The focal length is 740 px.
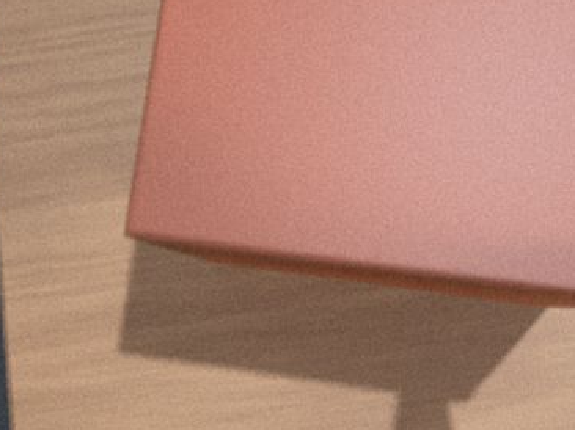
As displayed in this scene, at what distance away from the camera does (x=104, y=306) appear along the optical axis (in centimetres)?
17.6

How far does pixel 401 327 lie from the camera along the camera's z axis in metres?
0.171

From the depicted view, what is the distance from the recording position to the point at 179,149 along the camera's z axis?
0.331ft

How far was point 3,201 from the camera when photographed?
18.1cm

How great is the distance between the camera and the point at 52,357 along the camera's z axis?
0.175 metres

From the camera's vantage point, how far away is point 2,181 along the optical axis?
0.595 ft

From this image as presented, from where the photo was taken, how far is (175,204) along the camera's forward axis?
10.0 centimetres

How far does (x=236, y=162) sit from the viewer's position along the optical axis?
0.100 m

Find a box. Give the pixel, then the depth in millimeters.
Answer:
(435, 112), 99 millimeters
